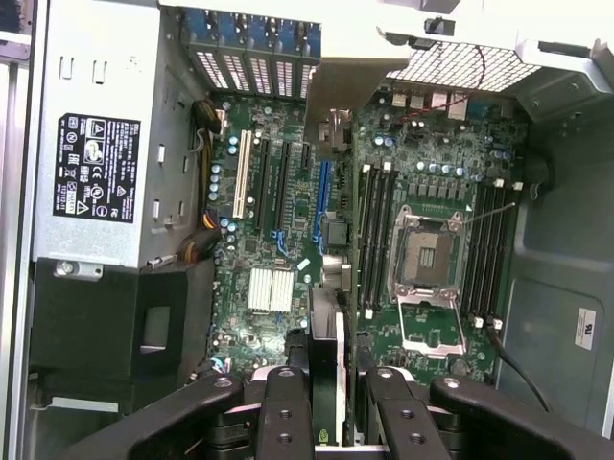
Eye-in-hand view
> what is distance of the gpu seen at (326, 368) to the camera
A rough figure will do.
12 centimetres.
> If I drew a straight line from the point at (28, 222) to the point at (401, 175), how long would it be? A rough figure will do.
32 centimetres.
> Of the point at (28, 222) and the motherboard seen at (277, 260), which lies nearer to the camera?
The point at (28, 222).
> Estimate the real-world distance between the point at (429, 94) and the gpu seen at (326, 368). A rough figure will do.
32 centimetres.
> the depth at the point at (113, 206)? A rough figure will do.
24 centimetres.
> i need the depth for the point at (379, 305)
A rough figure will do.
39 centimetres.
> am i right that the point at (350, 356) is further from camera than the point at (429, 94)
No.
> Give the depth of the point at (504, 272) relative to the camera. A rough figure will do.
40 centimetres.
